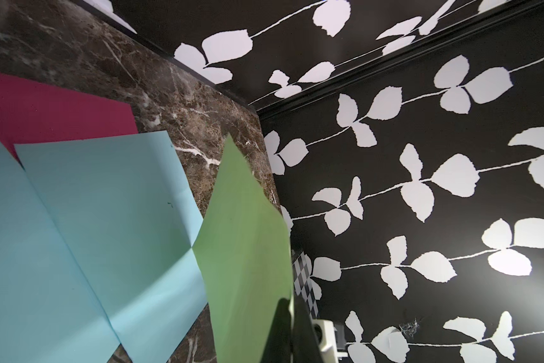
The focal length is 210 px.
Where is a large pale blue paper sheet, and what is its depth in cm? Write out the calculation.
Position in the image: (111, 185)
Edges: (80, 265), (194, 201)
Span in pixels = √((194 − 80)² + (265 − 201)²) = 131 px
True span ≈ 13.6 cm
Distance from the camera = focal length × true span / span in pixels = 210 × 13.6 / 131 = 21.8 cm
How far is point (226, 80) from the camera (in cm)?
48.1
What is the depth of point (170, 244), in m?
0.248
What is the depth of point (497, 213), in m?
0.543
